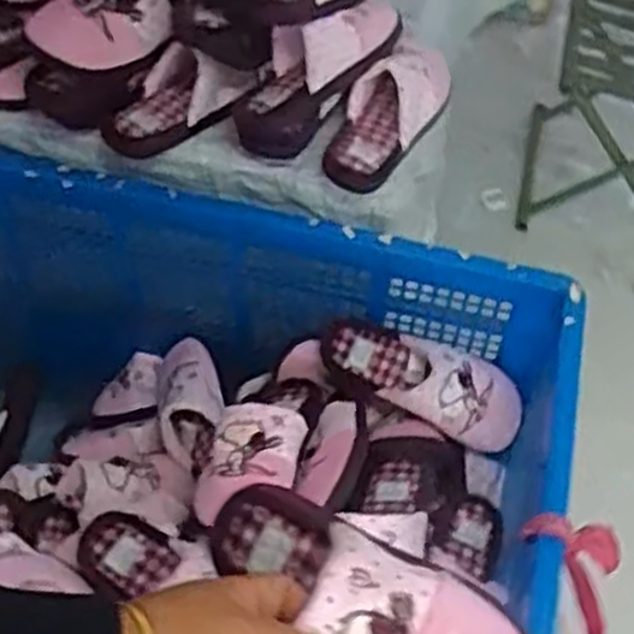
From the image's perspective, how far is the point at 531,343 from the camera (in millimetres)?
1004

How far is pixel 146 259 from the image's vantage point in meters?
1.110

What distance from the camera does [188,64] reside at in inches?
40.68

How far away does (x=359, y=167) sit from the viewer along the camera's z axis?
3.431 feet

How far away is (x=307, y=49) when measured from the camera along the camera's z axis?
102.9 cm

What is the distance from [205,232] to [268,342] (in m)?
0.171

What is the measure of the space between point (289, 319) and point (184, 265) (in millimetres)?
135

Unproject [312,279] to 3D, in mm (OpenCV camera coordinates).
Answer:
(-5, -41, 1054)

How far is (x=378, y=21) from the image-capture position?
3.544 feet

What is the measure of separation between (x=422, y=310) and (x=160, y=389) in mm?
352

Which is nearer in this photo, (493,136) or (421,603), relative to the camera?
(421,603)

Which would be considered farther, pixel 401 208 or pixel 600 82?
pixel 600 82

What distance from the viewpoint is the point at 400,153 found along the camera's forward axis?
1059 millimetres

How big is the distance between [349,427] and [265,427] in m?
0.094

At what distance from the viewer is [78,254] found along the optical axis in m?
1.131

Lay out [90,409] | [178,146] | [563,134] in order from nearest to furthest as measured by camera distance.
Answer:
[178,146]
[90,409]
[563,134]

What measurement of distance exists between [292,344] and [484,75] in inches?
44.60

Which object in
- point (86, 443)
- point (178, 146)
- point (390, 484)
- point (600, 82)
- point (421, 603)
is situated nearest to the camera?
point (421, 603)

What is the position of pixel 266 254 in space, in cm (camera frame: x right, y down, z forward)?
(-5.5, -6.8, 104.7)

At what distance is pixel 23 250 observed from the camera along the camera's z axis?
1.145 m

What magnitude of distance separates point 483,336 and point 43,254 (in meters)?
0.527

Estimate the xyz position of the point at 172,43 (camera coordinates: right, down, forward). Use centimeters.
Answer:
(-15.0, -28.5, 101.7)

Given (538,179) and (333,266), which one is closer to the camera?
(333,266)
